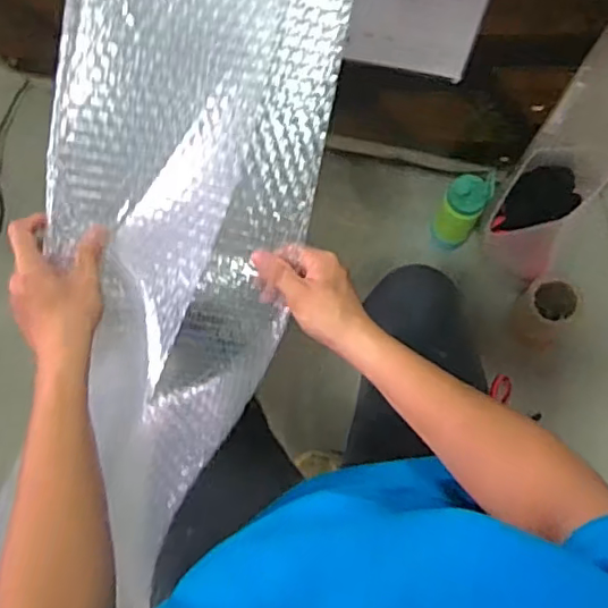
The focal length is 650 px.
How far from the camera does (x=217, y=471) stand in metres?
0.580

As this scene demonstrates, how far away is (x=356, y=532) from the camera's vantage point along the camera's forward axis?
1.333ft

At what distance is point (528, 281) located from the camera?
116.1cm

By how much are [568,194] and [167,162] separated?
2.571 feet

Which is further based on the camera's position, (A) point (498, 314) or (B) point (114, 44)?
(A) point (498, 314)

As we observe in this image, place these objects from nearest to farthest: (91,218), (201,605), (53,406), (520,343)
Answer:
1. (201,605)
2. (53,406)
3. (91,218)
4. (520,343)

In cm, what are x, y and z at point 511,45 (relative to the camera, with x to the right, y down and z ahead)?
(27.2, -33.9, 82.8)

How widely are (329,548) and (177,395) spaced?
27.6 centimetres

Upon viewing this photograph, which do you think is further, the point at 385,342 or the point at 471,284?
the point at 471,284

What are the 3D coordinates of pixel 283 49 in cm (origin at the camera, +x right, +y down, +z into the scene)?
(-1.7, -20.3, 51.0)

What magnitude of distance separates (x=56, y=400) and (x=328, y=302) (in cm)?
21.5

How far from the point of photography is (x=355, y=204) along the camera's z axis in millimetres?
1287

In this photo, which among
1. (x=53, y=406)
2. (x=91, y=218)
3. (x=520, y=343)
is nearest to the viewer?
(x=53, y=406)

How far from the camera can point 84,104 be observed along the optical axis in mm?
530

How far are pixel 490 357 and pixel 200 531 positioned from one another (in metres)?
0.819

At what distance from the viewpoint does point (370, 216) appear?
1291 mm

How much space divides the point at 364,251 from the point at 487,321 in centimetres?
27.9

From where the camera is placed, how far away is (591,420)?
1172 millimetres

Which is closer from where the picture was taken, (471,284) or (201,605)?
(201,605)

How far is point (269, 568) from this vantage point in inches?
15.66

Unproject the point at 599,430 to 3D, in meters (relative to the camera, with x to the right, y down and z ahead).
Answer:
(0.537, 0.229, 1.171)

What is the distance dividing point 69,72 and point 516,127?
2.292 feet

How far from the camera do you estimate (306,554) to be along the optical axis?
401mm
